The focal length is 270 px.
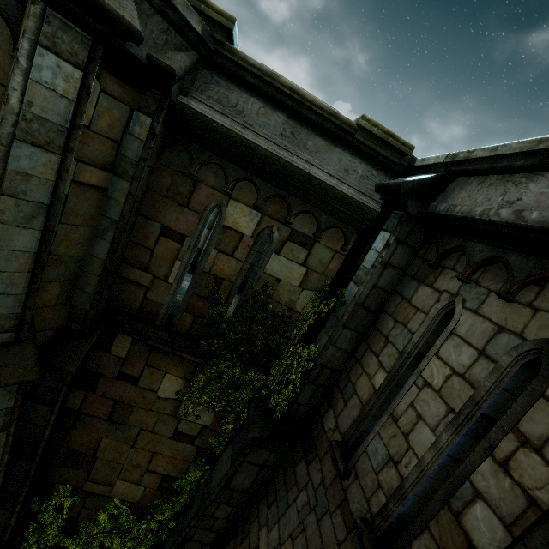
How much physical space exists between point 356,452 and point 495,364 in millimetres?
2015

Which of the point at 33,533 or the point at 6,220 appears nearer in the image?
the point at 6,220

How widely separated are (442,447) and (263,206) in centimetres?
384

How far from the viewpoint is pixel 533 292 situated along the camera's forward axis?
2.39 meters

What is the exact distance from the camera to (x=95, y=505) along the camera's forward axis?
18.7 ft

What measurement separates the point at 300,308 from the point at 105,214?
3.55m

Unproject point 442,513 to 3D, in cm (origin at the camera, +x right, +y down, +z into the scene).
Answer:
(142, 202, 232)

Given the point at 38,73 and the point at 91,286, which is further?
the point at 91,286

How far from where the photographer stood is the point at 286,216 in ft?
15.3

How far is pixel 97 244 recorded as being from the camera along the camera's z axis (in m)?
4.14

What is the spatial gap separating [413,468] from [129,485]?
5.85 m

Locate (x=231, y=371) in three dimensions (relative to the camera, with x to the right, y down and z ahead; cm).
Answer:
(-82, 183, 520)

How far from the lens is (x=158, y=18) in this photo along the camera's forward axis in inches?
123

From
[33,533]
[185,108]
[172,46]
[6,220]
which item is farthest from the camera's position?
[33,533]

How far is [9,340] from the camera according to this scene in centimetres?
363

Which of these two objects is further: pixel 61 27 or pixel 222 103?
pixel 222 103

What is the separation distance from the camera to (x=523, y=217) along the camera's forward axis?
2480 mm

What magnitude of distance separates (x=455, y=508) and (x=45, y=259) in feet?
16.3

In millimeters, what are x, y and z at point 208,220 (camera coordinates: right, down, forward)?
(-1114, -913, 4602)

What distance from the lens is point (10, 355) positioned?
3611mm

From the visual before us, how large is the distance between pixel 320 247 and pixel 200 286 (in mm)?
2260

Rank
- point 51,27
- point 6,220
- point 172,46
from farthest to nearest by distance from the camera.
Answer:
point 172,46 > point 6,220 > point 51,27

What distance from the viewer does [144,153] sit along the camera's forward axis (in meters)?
3.80
